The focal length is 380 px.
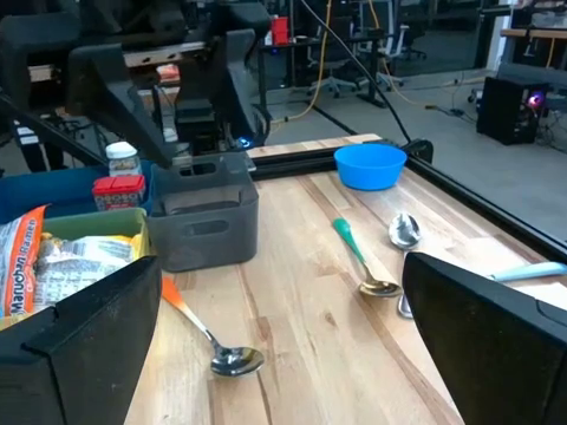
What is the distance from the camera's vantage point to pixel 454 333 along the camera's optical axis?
9.3 centimetres

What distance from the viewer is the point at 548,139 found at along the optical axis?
10.348 feet

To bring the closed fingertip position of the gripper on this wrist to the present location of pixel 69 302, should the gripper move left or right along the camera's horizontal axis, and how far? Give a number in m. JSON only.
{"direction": "left", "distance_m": 0.045}

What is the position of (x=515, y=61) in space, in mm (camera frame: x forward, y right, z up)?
(3414, 1981, 1288)

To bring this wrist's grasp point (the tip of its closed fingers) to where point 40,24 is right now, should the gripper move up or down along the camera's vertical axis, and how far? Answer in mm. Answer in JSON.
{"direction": "up", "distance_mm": 117}

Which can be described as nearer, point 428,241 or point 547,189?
point 428,241

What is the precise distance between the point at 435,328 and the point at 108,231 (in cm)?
44.5

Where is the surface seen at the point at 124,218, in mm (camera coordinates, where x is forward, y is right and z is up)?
(464, -197, -8)

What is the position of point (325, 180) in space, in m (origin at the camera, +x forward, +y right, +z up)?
(0.700, 0.074, 0.058)

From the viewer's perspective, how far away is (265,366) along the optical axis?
13.38 inches

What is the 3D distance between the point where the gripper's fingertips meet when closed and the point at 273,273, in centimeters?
35.4

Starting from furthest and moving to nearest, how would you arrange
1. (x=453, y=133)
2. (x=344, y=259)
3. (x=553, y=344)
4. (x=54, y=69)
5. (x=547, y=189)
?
(x=453, y=133) > (x=547, y=189) > (x=344, y=259) > (x=54, y=69) > (x=553, y=344)

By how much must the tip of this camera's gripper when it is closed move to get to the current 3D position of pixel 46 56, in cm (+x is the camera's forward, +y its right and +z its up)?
(8.8, -13.0, 10.3)

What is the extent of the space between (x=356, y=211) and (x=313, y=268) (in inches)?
6.24

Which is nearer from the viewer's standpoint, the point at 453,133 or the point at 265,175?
the point at 265,175

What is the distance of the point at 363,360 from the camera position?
1.130 ft

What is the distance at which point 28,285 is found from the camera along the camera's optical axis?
1.127 feet

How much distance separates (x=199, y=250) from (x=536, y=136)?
3.53 meters

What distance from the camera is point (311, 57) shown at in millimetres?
4478

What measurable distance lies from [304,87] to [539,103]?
2437 mm

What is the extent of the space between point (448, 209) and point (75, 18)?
536mm

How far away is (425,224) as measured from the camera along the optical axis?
548 millimetres

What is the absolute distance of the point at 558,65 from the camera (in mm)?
3165

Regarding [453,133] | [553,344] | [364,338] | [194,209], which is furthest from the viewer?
[453,133]

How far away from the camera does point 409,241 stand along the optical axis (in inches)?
19.50

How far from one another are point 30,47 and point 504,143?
3.56 m

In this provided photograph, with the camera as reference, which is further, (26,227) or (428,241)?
(428,241)
